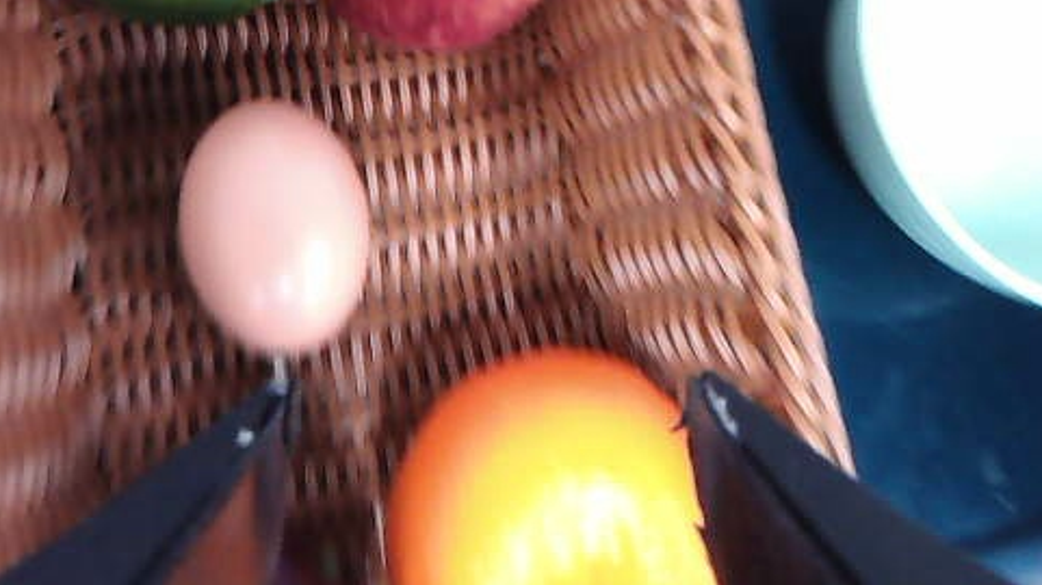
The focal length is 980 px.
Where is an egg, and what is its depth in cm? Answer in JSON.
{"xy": [274, 202], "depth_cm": 22.1}
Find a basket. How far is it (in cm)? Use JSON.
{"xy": [572, 180], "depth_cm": 27.4}
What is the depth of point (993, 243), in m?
0.293
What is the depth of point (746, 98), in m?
0.234
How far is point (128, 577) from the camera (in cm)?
8.2
